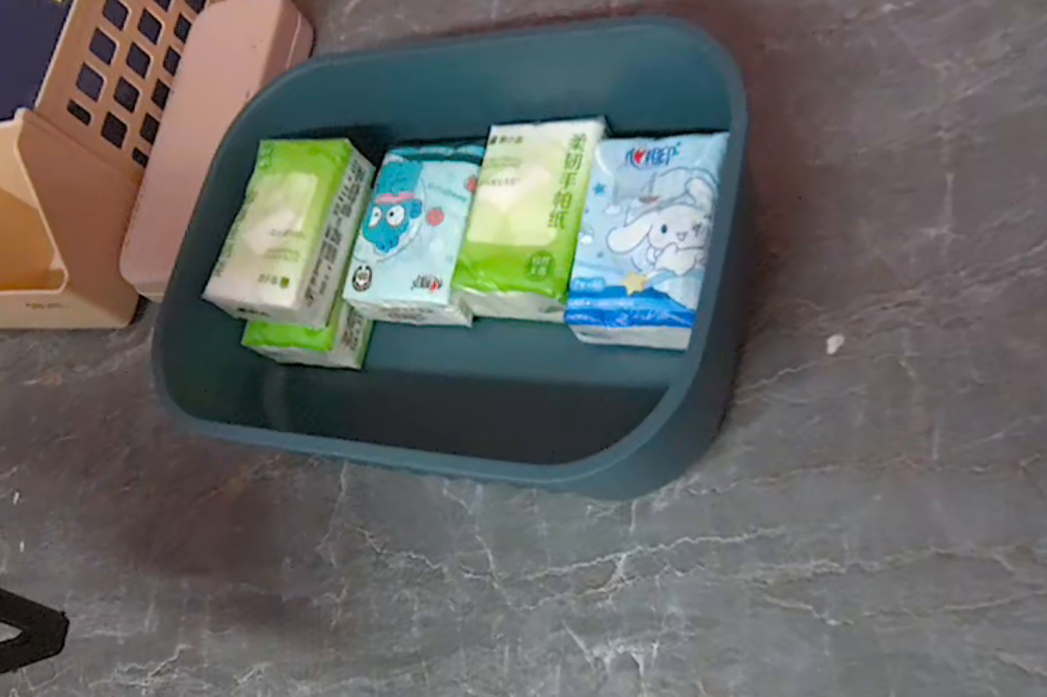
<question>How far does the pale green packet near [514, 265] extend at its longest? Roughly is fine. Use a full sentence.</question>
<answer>In real life, the pale green packet near [514, 265] is about 8 cm long.</answer>
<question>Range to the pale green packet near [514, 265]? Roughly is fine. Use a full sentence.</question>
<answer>The camera is separated from the pale green packet near [514, 265] by 37 cm.</answer>
